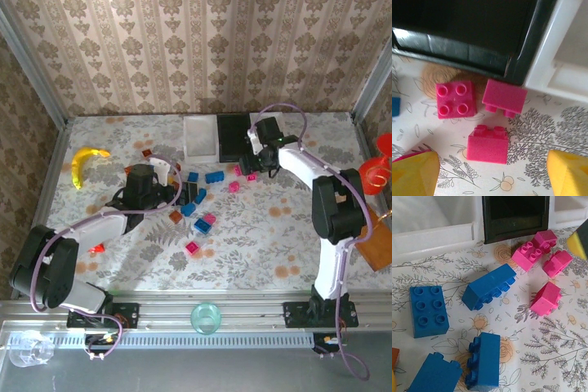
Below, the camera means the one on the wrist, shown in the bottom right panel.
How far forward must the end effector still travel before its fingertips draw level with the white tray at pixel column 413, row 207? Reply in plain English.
Along the tool axis, the white tray at pixel column 413, row 207 sits beyond the tool tip by 0.254 meters.
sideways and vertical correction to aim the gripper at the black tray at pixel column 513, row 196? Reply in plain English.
For a straight-on approach to the black tray at pixel column 513, row 196, shift the end effector 0.018 meters to the right and 0.056 meters up.
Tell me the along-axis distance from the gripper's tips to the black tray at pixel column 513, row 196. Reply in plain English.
In the gripper's forward direction, the gap from the tips to the black tray at pixel column 513, row 196 measures 0.334 meters.
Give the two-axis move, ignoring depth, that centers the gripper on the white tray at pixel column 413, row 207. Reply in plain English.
You point straight at the white tray at pixel column 413, row 207 after moving 0.122 meters to the left and 0.045 meters up.
